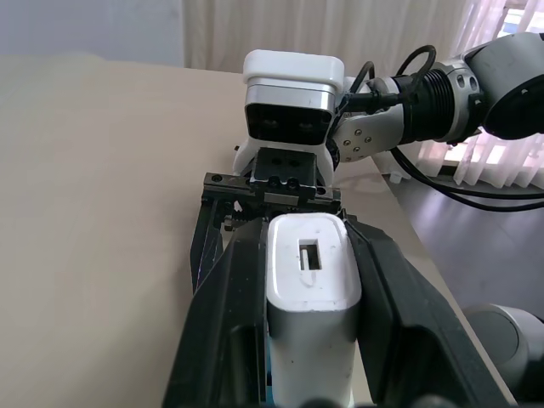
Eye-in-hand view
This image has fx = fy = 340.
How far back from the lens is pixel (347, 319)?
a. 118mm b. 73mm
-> b. 73mm
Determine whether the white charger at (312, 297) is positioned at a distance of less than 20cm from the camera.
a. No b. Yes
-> b. Yes
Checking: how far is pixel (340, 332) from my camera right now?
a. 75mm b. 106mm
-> a. 75mm
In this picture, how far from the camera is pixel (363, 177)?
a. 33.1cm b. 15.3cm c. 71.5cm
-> a. 33.1cm
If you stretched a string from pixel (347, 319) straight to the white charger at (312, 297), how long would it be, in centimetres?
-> 0.9cm
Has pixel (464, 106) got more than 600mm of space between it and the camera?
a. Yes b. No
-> b. No
